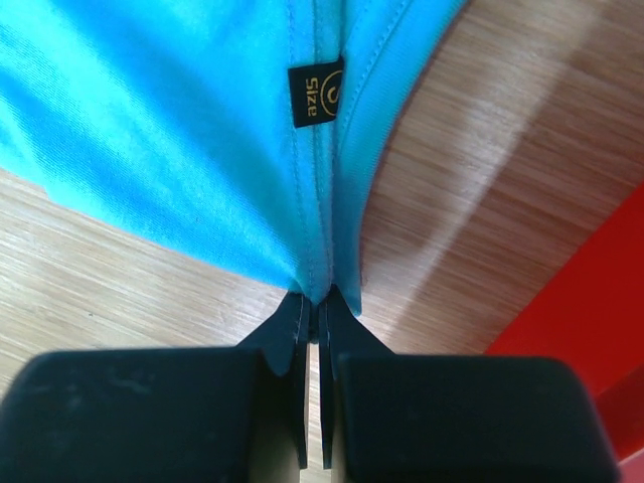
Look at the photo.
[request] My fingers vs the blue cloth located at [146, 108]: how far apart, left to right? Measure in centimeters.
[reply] Left 5.7 centimeters.
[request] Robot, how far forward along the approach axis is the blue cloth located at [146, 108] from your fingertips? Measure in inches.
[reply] 1.4 inches.
